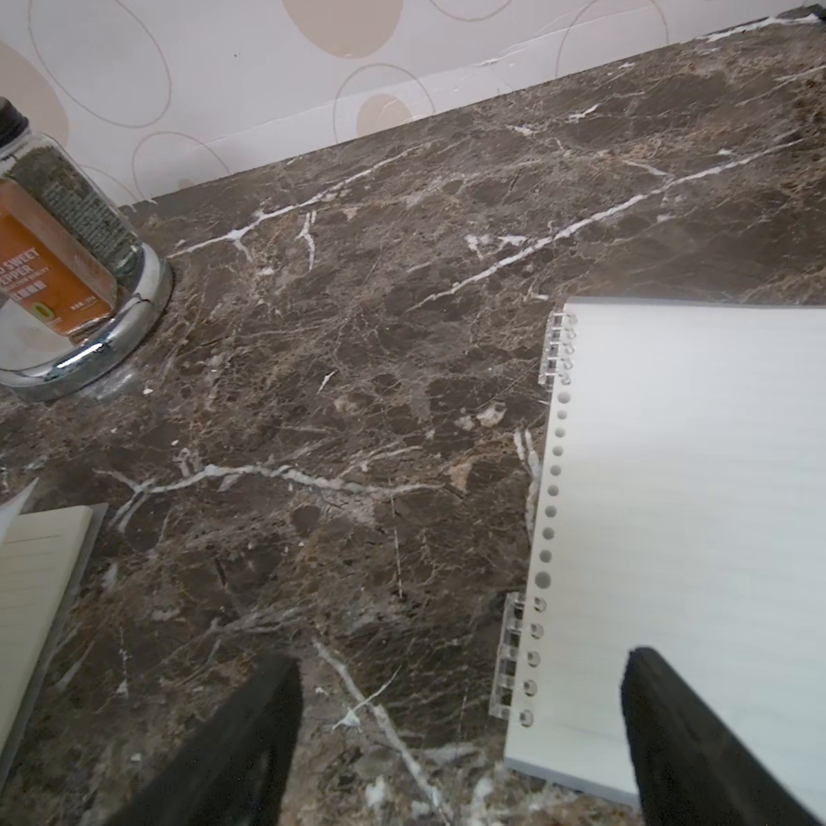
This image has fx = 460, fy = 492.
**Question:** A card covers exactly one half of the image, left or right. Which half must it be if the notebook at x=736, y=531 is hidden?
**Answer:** right

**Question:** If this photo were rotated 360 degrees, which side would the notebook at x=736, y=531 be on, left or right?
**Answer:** right

